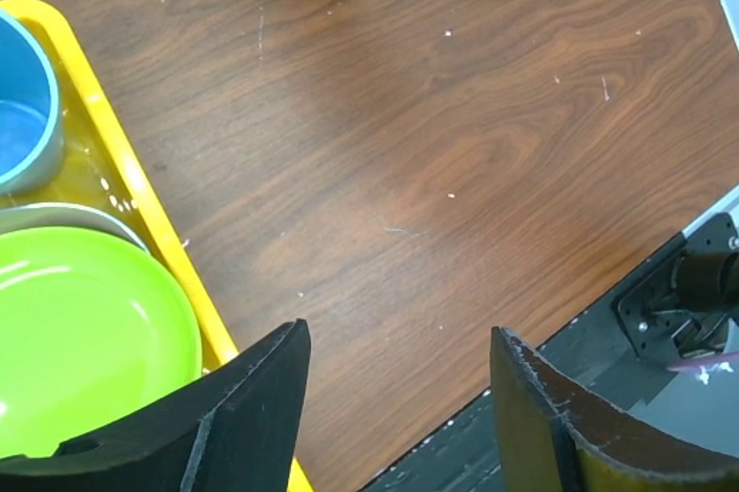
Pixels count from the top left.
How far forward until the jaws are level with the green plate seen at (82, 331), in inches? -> approximately 3.3 inches
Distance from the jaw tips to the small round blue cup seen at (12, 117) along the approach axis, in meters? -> approximately 0.202 meters
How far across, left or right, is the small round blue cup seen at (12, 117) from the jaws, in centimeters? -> left: 24.5 centimeters
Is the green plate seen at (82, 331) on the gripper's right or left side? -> left
